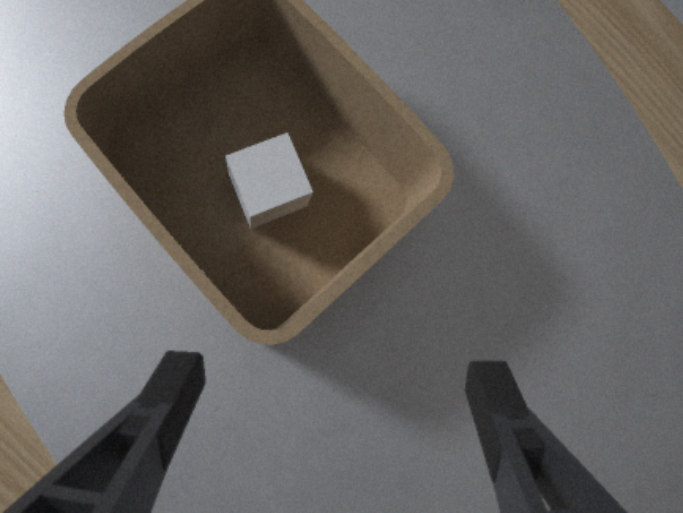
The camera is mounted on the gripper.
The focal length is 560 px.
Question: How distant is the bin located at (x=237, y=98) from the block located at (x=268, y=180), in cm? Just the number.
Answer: 5.9

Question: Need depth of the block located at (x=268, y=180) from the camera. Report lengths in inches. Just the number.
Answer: 9.2

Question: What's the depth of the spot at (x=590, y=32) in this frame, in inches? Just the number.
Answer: 12.1

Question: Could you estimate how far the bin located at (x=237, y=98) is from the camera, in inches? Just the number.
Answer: 10.4

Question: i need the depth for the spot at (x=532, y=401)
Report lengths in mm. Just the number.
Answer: 271

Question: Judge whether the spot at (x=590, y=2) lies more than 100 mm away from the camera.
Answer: Yes

